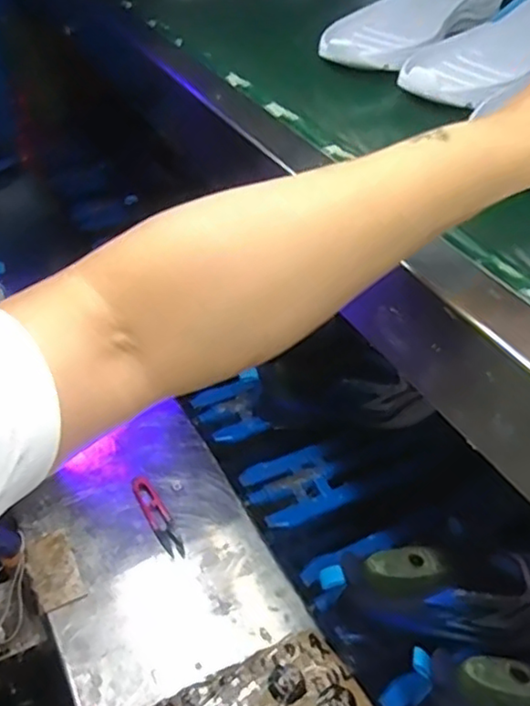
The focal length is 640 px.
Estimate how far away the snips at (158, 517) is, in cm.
70.3
